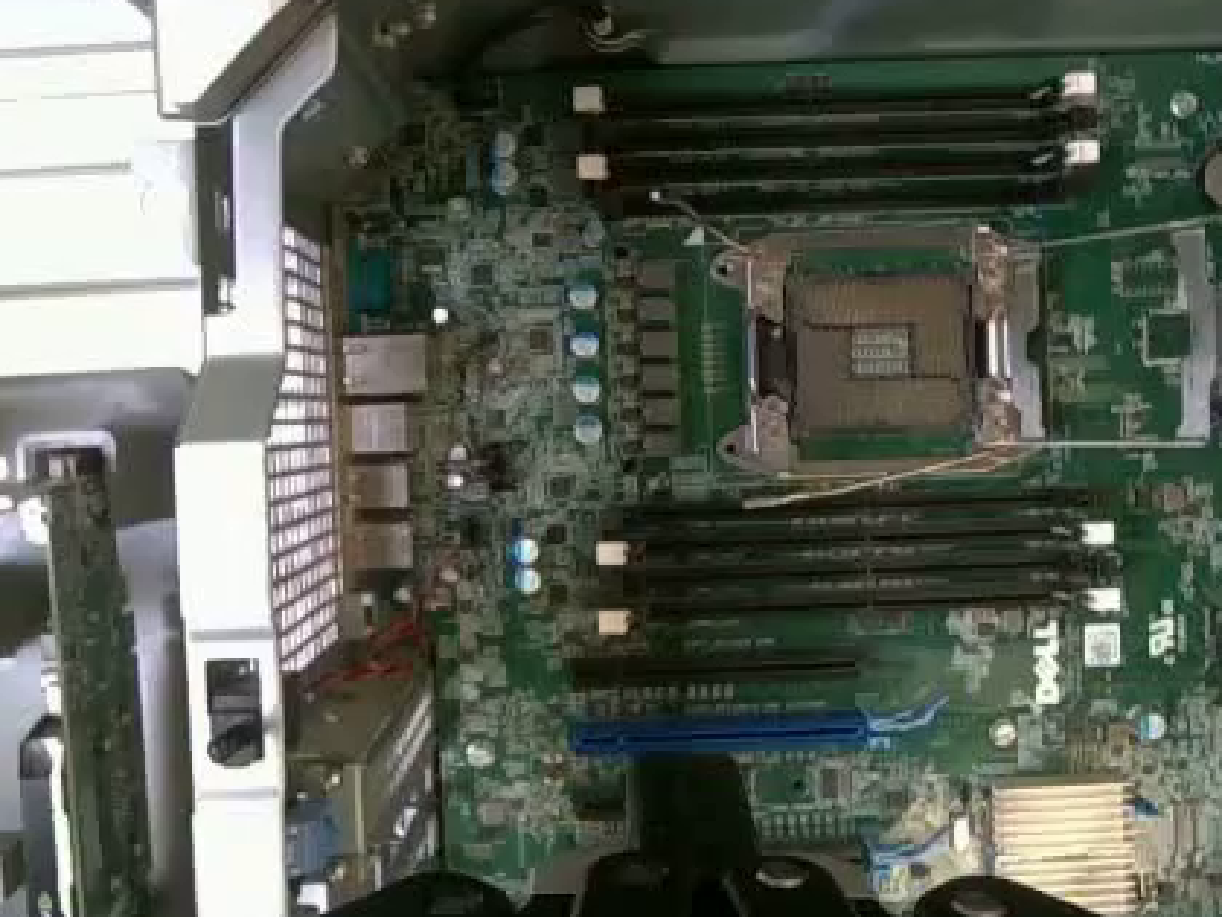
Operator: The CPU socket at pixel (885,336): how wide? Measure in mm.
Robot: 85
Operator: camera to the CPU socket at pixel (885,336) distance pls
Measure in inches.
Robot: 14.0
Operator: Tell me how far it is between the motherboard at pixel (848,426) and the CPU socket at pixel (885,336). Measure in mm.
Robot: 30
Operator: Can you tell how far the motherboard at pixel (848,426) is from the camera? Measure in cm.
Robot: 35.7
